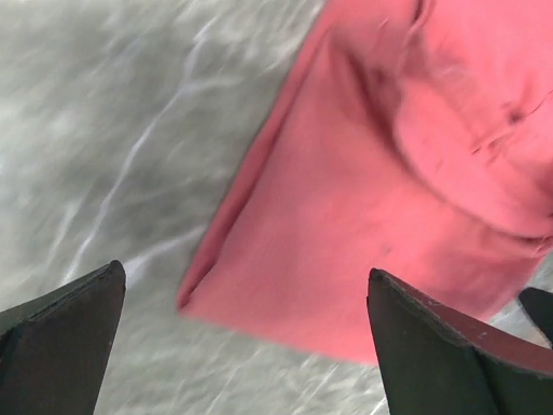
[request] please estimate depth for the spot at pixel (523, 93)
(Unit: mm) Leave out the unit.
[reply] 264
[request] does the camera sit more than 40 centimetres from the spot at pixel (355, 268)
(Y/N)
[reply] N
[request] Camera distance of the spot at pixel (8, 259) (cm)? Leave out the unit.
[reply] 18.5
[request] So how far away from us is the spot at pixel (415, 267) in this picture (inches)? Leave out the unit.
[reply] 11.5
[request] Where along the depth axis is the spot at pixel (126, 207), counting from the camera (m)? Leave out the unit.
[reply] 0.201
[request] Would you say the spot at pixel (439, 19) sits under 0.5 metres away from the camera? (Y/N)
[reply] Y
